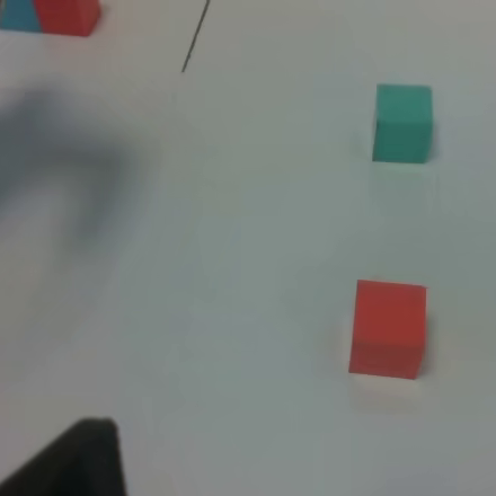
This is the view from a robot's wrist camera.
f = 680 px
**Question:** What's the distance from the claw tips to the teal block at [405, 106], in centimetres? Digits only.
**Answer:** 41.4

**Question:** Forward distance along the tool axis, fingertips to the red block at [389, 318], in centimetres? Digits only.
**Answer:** 24.0

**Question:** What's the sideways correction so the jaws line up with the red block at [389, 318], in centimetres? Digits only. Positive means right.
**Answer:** 4.6

